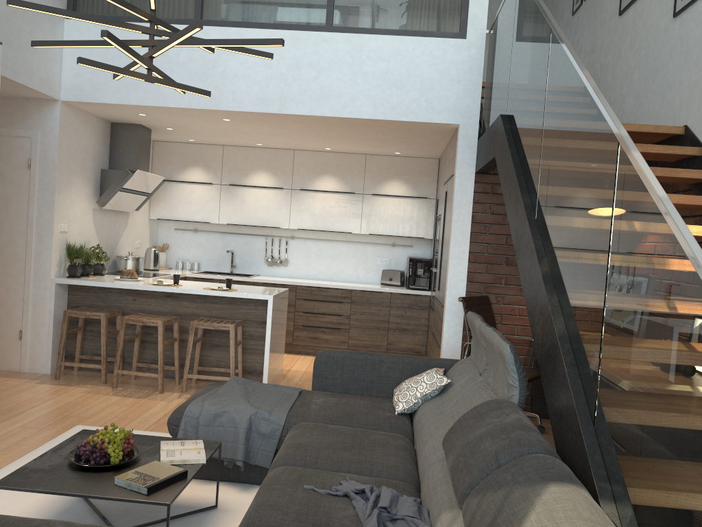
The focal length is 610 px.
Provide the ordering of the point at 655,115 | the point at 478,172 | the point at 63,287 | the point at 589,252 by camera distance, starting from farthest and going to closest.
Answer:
the point at 63,287 > the point at 478,172 > the point at 655,115 > the point at 589,252

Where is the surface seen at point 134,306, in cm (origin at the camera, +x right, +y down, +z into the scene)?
(-197, 39, 553)

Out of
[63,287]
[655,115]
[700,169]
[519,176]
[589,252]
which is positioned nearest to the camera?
[589,252]

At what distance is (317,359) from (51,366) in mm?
2870

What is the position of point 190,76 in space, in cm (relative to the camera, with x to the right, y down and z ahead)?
(-138, -160, 520)

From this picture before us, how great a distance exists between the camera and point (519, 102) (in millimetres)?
3628

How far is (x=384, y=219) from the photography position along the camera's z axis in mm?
7212

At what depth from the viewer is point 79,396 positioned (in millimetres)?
4751

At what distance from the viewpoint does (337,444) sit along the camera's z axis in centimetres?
285

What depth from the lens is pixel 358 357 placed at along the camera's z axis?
12.7 ft

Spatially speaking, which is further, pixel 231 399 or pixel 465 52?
pixel 465 52

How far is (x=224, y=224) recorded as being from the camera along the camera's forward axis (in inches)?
289

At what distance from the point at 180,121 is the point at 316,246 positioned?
2.38 m

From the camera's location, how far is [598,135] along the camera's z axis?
2142 mm

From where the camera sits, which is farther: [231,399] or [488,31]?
[488,31]

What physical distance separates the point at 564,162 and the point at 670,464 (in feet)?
4.71

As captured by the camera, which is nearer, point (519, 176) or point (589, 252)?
point (589, 252)

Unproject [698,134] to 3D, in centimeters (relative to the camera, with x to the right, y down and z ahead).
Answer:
(216, -80, 379)

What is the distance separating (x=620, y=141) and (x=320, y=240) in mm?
5806

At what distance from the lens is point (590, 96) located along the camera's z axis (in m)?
2.27

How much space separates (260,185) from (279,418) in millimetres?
4455

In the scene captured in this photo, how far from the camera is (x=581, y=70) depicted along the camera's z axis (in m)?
2.39

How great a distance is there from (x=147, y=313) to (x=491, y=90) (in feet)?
11.6
